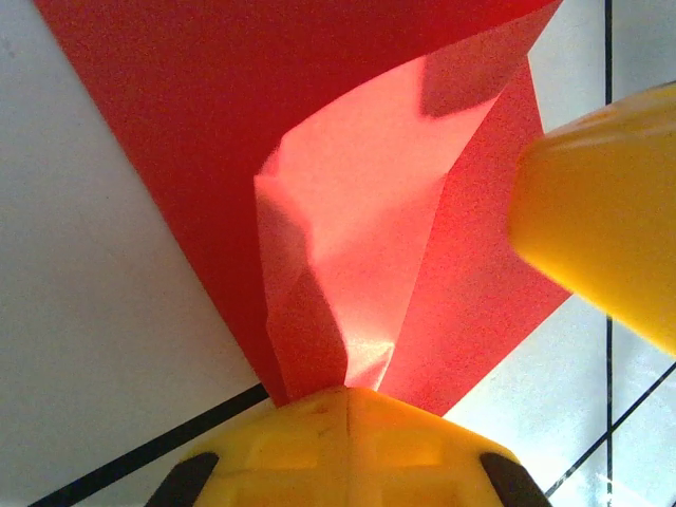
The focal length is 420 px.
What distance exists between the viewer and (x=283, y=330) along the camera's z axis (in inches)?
3.20

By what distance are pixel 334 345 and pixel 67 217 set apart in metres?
0.053

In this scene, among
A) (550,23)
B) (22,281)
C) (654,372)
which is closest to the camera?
(22,281)

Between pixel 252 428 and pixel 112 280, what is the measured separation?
0.034m

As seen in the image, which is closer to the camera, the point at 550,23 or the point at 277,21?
the point at 277,21

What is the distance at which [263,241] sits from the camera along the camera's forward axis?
7.7 centimetres

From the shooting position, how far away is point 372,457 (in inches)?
2.51

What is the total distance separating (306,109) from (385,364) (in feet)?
0.190

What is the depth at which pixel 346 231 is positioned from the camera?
8.4 centimetres

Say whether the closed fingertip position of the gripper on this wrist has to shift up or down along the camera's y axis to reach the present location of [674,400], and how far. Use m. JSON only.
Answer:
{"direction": "down", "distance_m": 0.039}

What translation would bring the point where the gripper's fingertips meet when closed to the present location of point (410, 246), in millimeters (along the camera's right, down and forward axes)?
(16, -36, 2)

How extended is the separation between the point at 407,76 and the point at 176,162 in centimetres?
5.0

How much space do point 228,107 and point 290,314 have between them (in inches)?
1.55

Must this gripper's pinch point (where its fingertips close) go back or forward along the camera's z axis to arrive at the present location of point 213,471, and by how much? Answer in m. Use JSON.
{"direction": "back", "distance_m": 0.034}

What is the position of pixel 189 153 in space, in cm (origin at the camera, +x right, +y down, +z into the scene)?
(-2.4, -1.7, 6.8)

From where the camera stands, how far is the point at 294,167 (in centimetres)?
7.7

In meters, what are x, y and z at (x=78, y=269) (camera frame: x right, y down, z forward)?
(-0.039, 0.002, 0.063)

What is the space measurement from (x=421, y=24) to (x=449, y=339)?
0.247 ft

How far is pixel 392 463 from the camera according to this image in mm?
63

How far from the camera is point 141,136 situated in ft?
0.211

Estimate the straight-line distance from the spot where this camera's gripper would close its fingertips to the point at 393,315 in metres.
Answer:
0.024

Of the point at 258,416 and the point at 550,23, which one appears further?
the point at 550,23

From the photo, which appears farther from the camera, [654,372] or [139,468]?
[654,372]

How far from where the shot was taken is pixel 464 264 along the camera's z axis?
4.25 inches

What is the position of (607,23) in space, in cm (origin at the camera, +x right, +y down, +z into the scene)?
(8.1, -6.9, 12.4)

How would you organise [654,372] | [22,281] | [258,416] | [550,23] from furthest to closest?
[654,372] > [550,23] > [258,416] > [22,281]

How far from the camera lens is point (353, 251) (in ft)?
0.283
